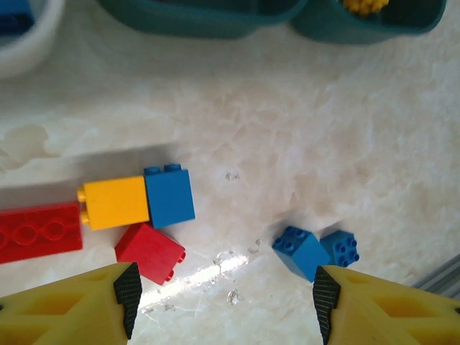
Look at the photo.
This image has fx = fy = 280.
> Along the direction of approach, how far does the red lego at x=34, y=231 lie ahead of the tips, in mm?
75 mm
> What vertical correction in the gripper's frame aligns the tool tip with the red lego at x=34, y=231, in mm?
40 mm down
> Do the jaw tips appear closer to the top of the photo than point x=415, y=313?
yes
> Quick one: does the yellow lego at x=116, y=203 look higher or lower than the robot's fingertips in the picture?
higher
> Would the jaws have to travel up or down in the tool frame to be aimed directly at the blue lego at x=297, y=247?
down
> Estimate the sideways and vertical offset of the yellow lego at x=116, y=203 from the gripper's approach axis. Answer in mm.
75 mm left / 28 mm down
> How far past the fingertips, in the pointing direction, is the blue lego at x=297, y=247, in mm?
133 mm
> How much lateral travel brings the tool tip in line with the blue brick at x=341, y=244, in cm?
11.9 cm right
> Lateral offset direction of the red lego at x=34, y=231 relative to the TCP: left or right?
left
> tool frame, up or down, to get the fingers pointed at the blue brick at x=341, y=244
down
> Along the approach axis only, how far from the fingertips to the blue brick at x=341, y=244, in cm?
16.4 cm
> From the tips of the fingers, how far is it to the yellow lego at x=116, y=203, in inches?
4.8 in
